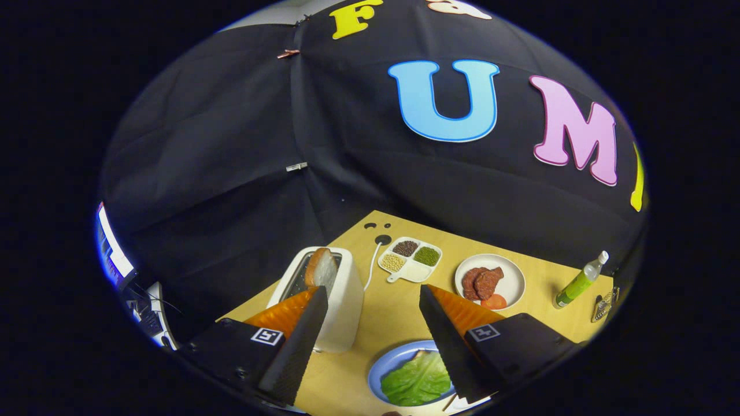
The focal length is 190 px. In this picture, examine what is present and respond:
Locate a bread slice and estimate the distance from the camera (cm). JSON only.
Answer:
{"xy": [321, 268], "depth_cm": 27.2}

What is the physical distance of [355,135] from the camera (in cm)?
69.4

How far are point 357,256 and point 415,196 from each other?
0.325 metres

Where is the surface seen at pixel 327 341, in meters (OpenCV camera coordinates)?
(-0.075, 0.226, 0.226)

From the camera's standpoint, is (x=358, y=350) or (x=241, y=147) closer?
(x=358, y=350)

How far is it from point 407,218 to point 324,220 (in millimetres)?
464

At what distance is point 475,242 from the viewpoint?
56.0 cm

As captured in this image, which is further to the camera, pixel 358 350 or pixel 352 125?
pixel 352 125

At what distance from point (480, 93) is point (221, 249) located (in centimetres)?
109.7

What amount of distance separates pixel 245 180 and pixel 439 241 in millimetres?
780

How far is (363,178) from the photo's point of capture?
804 mm

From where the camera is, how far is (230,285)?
0.611 m

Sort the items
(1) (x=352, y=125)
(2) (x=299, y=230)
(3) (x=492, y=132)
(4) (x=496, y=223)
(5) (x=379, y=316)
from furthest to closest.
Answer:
(2) (x=299, y=230), (1) (x=352, y=125), (4) (x=496, y=223), (3) (x=492, y=132), (5) (x=379, y=316)

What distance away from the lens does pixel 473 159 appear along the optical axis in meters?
0.485

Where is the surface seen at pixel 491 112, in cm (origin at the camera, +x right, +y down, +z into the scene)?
(31.6, -32.1, 36.8)

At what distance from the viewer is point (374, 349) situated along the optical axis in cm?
29.1

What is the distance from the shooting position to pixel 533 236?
1.509 feet

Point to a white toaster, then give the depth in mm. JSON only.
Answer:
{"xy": [341, 300], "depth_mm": 268}

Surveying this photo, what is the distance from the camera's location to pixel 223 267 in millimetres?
587
